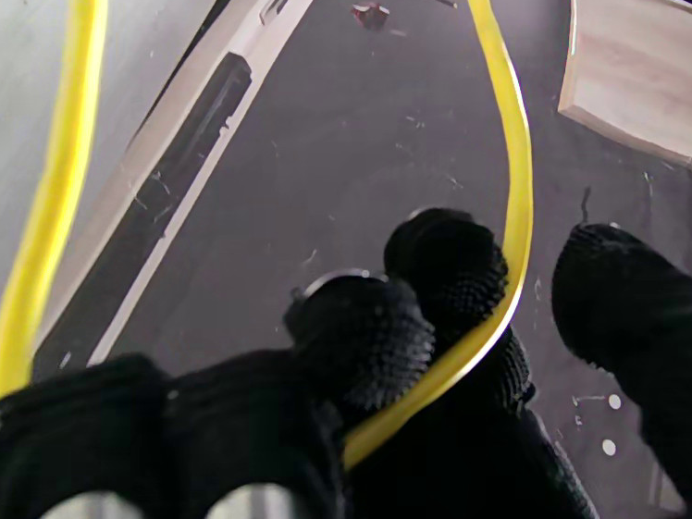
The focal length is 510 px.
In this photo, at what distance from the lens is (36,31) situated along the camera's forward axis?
1.289 ft

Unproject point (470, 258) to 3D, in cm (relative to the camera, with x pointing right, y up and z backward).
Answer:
(2.5, 0.0, -9.8)

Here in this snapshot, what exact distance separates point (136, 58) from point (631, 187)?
712 mm

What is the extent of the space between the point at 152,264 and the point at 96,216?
2.95 inches

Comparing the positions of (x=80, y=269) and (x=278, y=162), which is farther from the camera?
(x=278, y=162)

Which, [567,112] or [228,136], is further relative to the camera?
[567,112]

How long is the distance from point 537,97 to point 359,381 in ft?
2.776

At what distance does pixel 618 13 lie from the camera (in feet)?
3.117

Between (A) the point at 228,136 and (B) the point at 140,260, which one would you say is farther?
(A) the point at 228,136

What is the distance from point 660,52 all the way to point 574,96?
28.6 centimetres

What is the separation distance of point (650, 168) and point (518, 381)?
849 millimetres

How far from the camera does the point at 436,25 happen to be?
83.8 cm

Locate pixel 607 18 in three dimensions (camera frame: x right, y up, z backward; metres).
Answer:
(0.521, 0.482, -0.932)

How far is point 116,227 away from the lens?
0.614 metres

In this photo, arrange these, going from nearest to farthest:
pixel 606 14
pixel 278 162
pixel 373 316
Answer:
pixel 373 316, pixel 278 162, pixel 606 14

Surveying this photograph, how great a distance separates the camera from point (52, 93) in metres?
0.439

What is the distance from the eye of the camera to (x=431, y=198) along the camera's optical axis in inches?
27.22

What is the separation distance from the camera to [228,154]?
26.51 inches

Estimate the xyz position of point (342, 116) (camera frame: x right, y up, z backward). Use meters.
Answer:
(-0.002, 0.205, -0.725)

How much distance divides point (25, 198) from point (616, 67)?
36.45 inches

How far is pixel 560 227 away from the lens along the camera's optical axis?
70.7 centimetres

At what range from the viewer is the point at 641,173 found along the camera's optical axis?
2.547 feet

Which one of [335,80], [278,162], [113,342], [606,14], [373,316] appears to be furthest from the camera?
[606,14]
